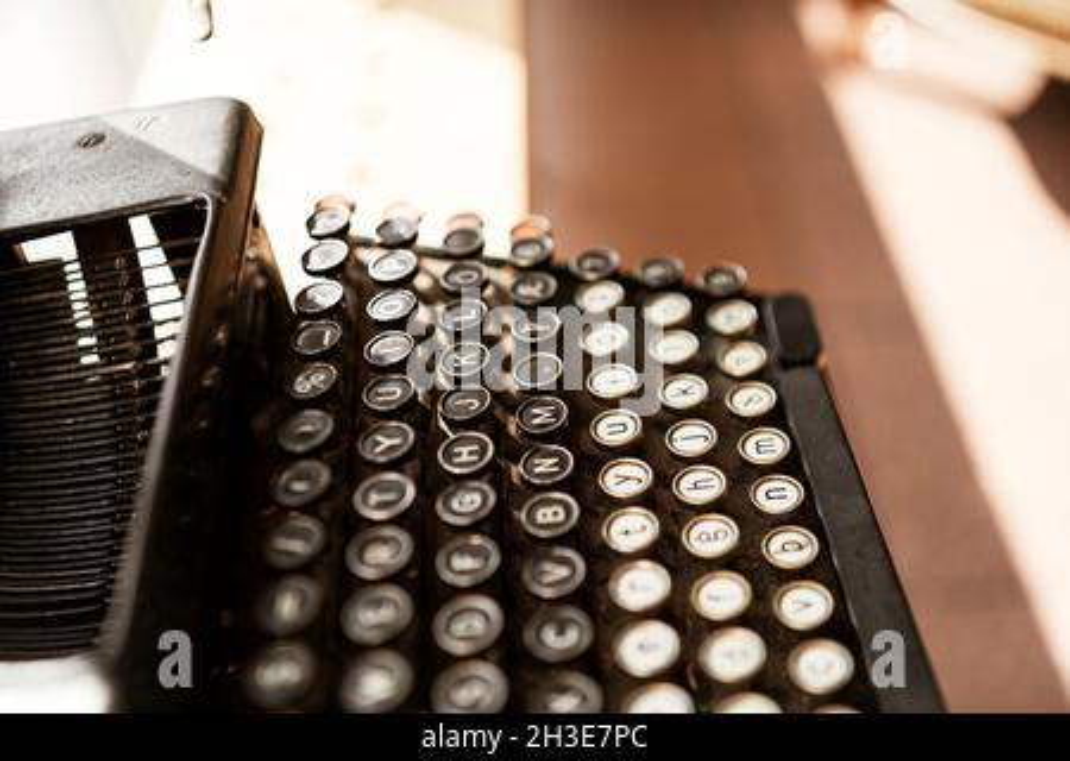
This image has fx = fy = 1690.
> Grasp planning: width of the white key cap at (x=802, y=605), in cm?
1.2 centimetres
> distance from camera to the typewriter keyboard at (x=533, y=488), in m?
0.369 metres
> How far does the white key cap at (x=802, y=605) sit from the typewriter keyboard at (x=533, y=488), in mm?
63 millimetres
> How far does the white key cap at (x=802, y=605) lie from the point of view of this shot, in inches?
13.9 inches
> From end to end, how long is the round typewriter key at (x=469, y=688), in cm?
1.5 centimetres
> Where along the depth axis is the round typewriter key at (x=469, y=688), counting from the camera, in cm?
33.2 centimetres
